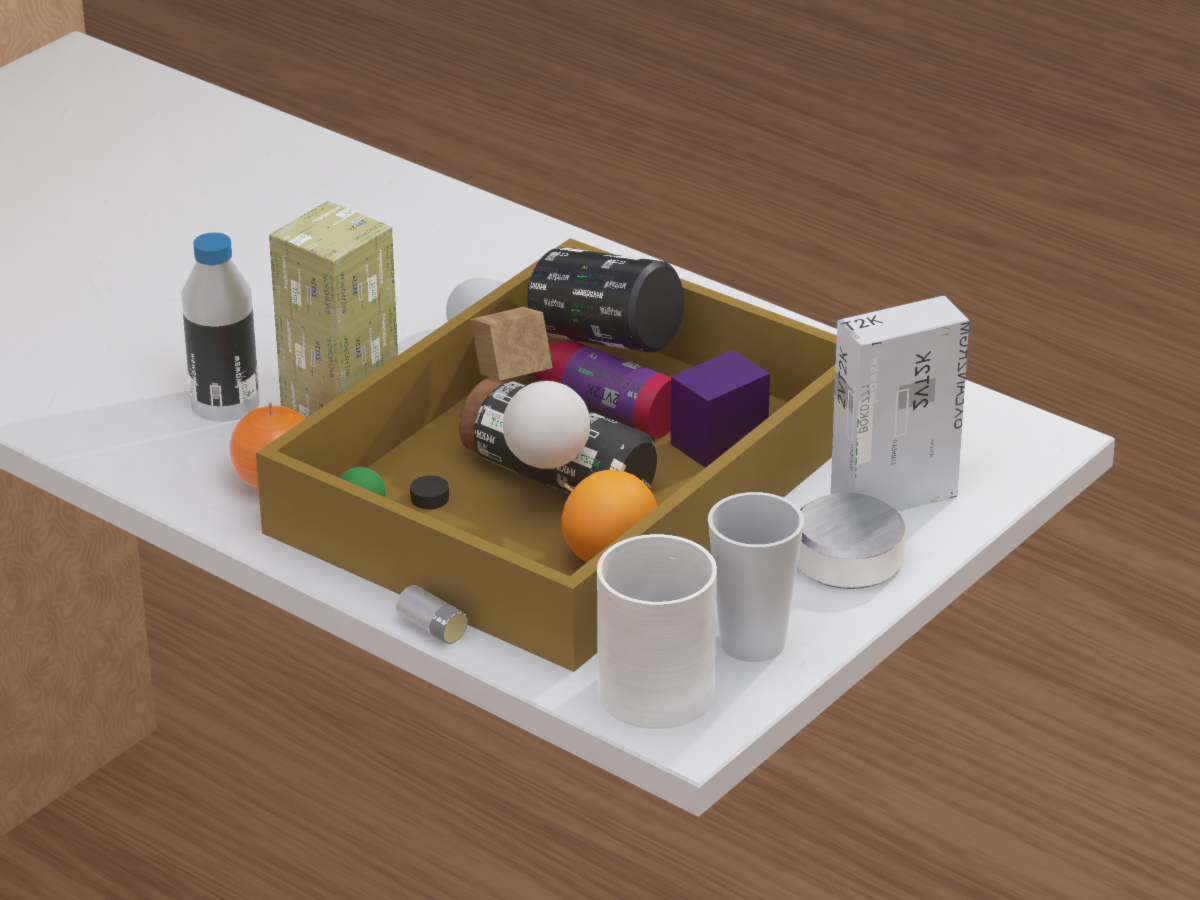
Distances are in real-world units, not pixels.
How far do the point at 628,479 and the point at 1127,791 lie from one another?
53.92 inches

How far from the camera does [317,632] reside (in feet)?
12.850

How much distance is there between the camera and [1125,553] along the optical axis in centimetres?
404.2

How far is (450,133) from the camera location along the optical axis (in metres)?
4.954

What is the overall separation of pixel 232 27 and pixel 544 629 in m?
3.023

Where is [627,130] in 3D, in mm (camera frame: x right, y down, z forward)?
(41, -481, 4959)

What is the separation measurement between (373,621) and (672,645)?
0.264 m

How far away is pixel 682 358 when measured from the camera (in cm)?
273.8

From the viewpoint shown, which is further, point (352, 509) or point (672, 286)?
point (672, 286)

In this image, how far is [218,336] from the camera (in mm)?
2628

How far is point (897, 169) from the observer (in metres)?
4.854

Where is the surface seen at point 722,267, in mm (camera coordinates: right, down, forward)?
(172, -256, 4621)

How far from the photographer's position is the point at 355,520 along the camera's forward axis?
2.466 meters

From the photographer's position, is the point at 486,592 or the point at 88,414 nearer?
the point at 486,592

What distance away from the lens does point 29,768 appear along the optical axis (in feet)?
11.836

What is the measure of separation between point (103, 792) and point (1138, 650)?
3.985 feet

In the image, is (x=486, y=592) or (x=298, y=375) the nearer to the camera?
(x=486, y=592)
